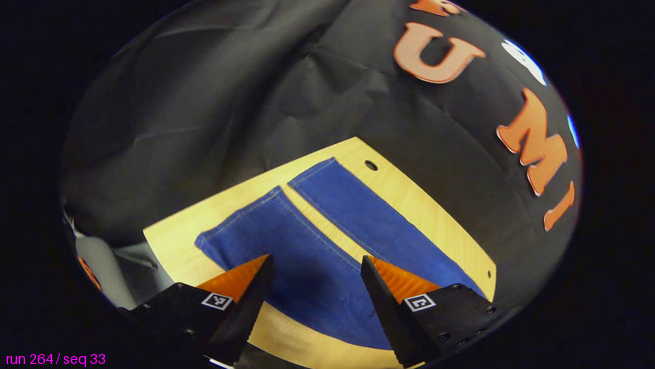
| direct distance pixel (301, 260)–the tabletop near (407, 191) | 527 mm |
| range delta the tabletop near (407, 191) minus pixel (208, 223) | 405 mm |
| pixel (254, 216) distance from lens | 273 mm |
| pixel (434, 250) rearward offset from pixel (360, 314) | 204 mm |
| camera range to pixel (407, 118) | 602 mm |
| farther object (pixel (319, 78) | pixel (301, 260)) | pixel (319, 78) |
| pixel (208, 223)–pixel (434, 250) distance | 556 mm |
